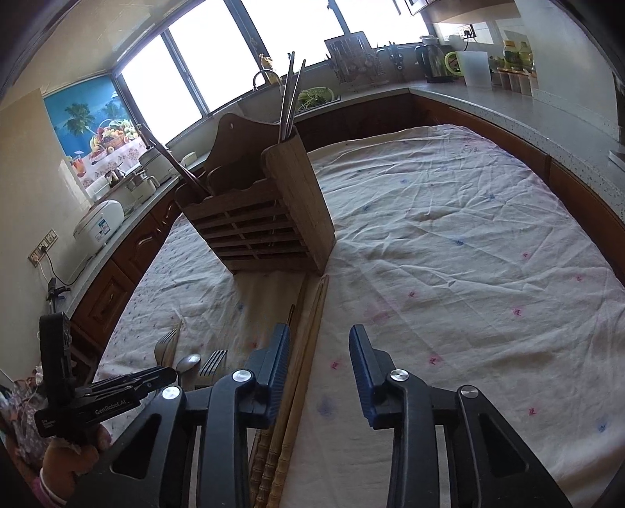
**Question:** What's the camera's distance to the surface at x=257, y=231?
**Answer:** Roughly 23.4 cm

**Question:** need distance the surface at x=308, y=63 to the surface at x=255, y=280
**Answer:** Roughly 174.0 cm

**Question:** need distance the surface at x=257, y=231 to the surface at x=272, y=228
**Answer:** Roughly 2.0 cm

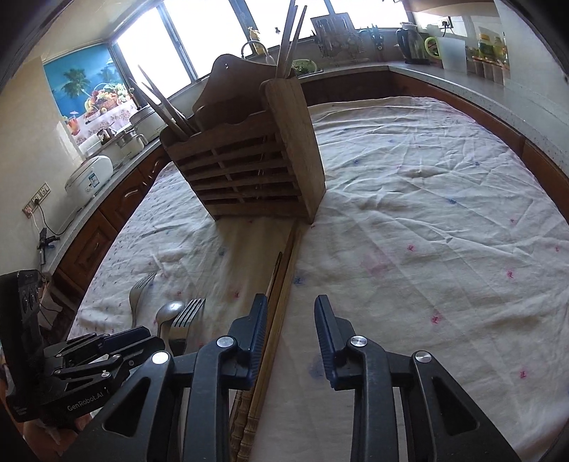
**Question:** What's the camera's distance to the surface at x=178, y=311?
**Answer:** Roughly 18.7 cm

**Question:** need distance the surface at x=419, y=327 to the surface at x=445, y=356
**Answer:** Roughly 2.8 cm

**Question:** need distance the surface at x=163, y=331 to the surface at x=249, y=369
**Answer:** Roughly 16.1 cm

